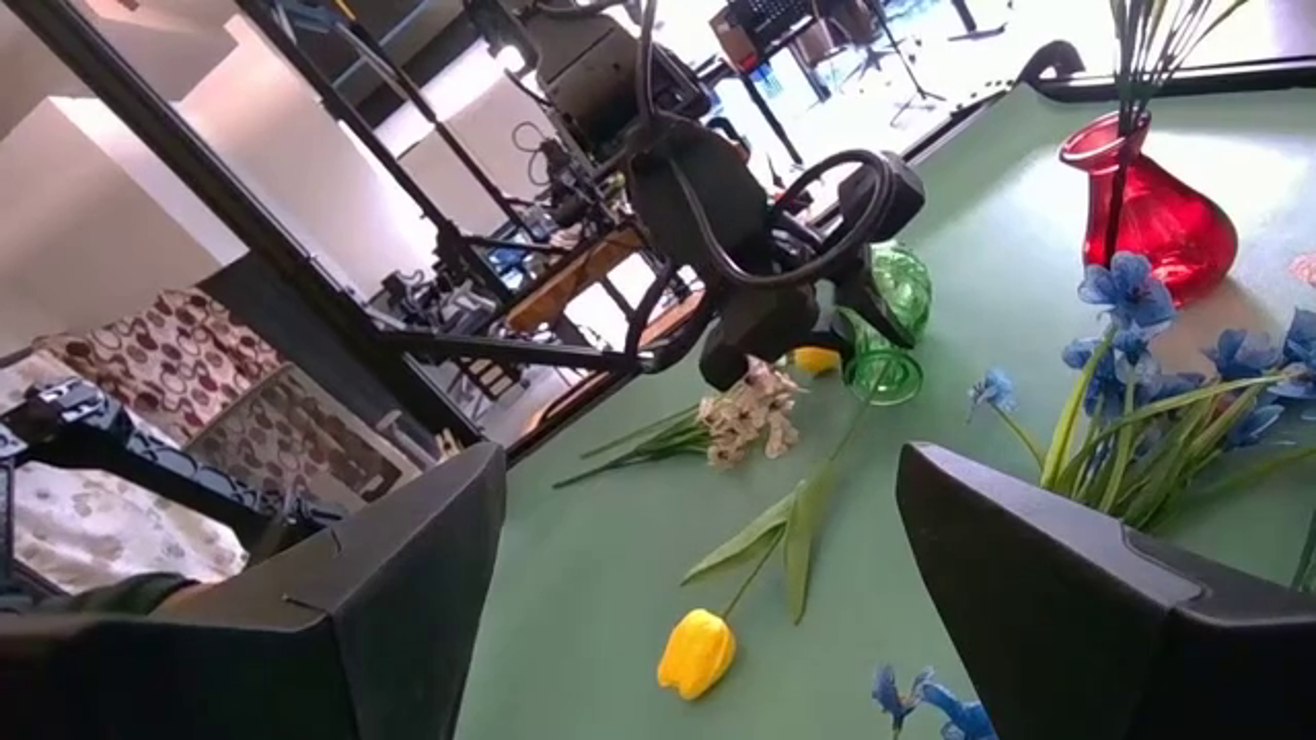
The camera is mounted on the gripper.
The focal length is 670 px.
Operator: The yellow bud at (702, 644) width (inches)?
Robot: ~1.3 in
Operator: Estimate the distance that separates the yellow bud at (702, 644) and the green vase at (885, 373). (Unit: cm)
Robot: ~22.0 cm
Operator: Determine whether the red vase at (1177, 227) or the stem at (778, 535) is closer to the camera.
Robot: the red vase
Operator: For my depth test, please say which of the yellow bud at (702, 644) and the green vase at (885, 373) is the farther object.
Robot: the green vase
